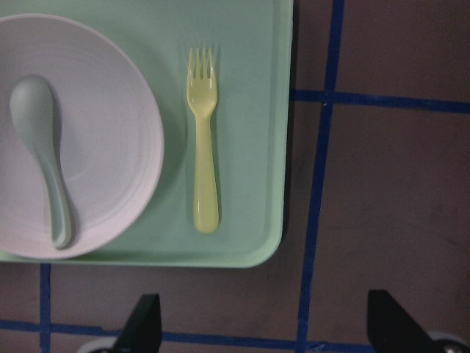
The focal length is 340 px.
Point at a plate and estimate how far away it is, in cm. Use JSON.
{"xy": [108, 132], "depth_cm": 29.4}
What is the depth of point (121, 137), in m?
0.294
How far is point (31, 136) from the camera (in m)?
0.281
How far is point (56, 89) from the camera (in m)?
0.287
